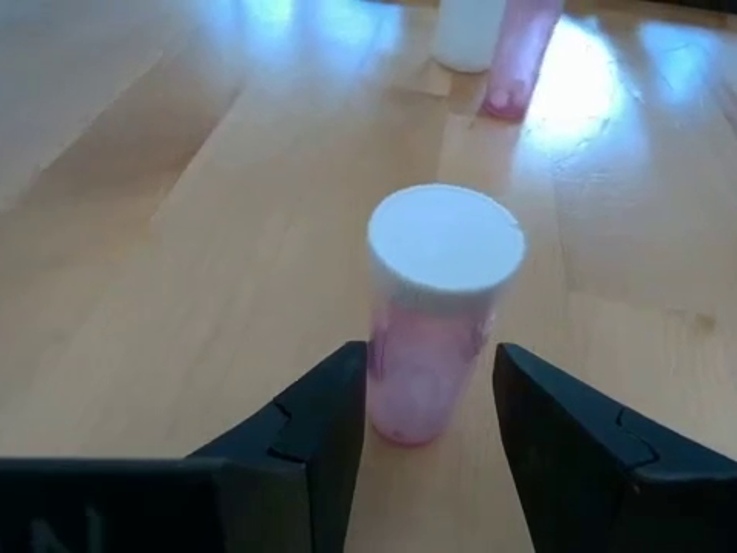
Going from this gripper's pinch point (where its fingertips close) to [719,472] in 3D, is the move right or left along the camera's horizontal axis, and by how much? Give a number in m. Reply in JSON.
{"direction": "right", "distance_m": 0.024}

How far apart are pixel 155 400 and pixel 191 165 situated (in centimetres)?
10.0

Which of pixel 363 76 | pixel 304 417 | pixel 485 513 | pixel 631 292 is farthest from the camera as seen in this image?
pixel 363 76

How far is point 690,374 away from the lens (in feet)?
0.455

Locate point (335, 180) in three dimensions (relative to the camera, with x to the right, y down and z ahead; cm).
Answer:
(-1.2, -3.7, 19.0)

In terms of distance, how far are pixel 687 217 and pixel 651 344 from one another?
0.072 m

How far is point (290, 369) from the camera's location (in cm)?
13.4

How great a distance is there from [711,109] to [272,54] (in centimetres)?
22.9

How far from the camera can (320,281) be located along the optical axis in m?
0.155

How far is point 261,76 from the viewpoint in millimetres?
242

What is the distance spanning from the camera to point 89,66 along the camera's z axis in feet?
0.780

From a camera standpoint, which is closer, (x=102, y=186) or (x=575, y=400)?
(x=575, y=400)

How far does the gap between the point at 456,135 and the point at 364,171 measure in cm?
5.0

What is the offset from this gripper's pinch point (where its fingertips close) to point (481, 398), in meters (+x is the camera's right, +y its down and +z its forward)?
(0.016, 0.012, 0.022)

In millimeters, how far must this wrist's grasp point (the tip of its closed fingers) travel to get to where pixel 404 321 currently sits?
26

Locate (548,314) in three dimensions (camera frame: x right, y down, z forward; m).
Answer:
(0.056, 0.012, 0.151)

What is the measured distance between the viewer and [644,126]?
0.763 feet

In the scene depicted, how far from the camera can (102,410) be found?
0.124 metres

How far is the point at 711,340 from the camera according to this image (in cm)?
14.7

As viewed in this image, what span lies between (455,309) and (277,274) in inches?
3.39

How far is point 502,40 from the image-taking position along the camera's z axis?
214 millimetres

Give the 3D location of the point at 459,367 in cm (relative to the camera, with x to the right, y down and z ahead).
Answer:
(1.8, 1.8, 9.8)

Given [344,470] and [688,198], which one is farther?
[688,198]

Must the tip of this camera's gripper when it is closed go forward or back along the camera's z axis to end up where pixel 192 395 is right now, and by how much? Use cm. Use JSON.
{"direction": "forward", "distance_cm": 1.9}

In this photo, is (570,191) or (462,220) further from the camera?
(570,191)

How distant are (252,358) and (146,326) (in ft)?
0.106

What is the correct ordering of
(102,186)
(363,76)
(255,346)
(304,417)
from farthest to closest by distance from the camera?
(363,76) → (102,186) → (255,346) → (304,417)
